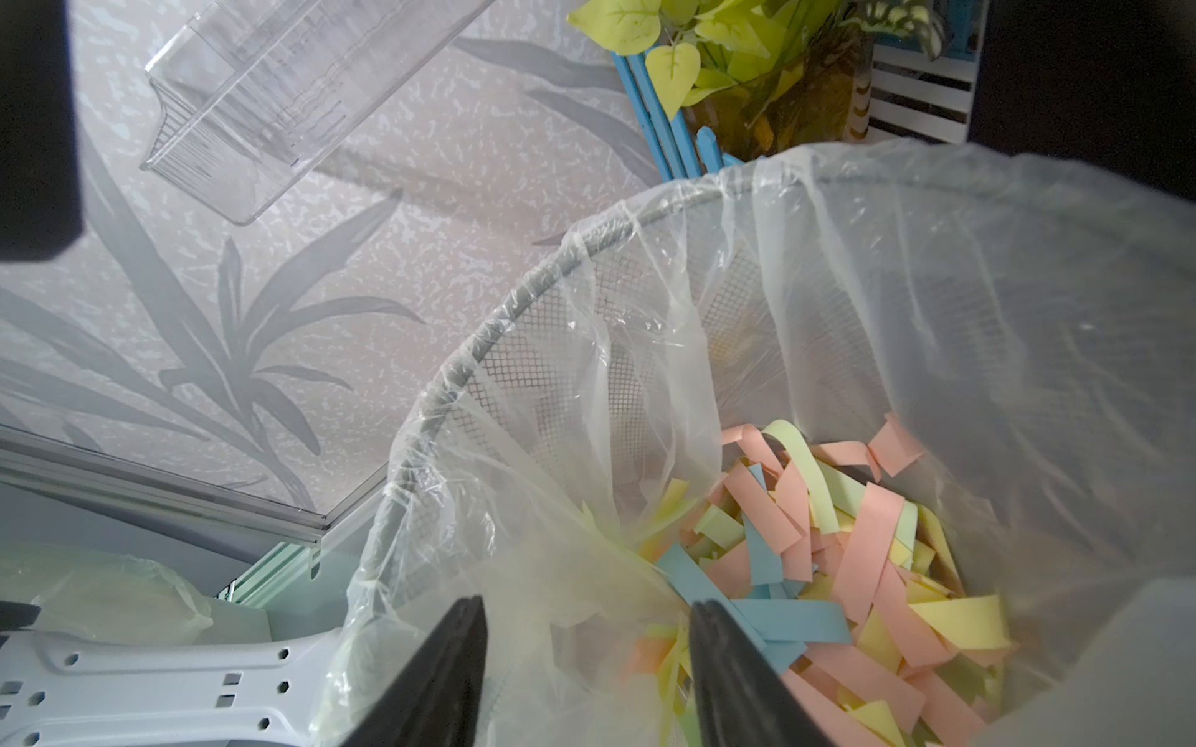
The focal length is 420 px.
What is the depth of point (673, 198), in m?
0.159
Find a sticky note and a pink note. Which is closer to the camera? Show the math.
Sticky note: at (969, 620), depth ~ 20.9 cm
Pink note: at (866, 556), depth ~ 24.0 cm
Depths: 20.9 < 24.0
Answer: sticky note
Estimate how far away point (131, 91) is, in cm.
30.7
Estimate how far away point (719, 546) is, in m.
0.272
